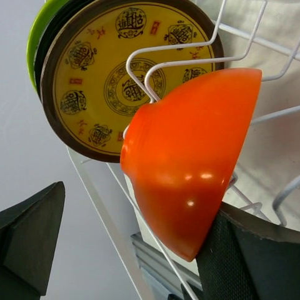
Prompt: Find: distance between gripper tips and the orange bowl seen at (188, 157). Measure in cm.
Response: 6.3 centimetres

